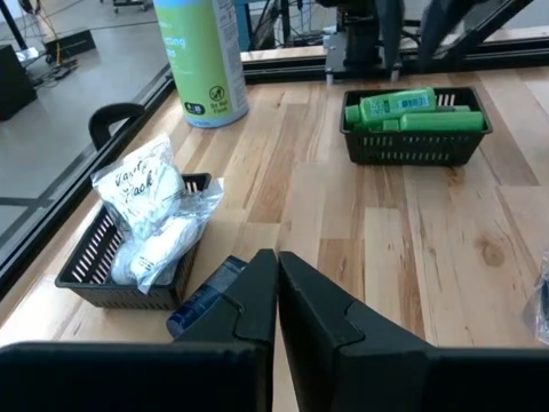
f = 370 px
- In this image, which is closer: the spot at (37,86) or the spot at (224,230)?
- the spot at (224,230)
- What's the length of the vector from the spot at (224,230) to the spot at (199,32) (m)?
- 0.287 m
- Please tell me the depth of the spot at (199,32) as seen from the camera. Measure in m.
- 0.506 m
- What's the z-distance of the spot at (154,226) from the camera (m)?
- 0.348 m
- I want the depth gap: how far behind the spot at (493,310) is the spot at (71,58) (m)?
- 3.882 m
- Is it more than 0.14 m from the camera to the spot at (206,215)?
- yes
